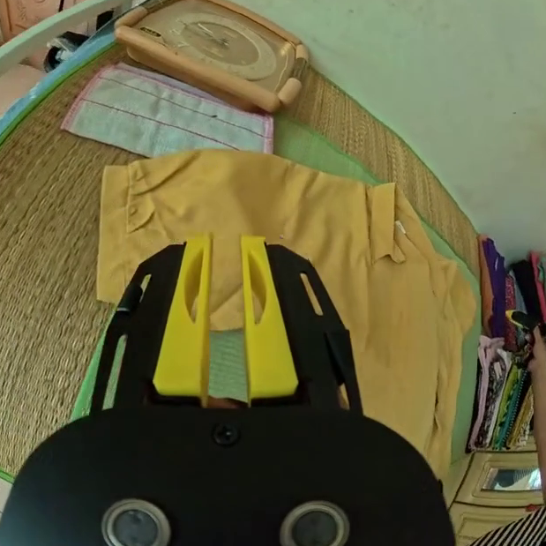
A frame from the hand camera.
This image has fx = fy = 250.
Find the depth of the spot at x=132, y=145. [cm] 27.2
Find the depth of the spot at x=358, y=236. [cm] 47.3
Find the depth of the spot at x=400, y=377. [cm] 46.2
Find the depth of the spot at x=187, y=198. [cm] 29.8
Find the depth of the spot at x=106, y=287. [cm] 23.6
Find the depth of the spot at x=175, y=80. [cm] 32.4
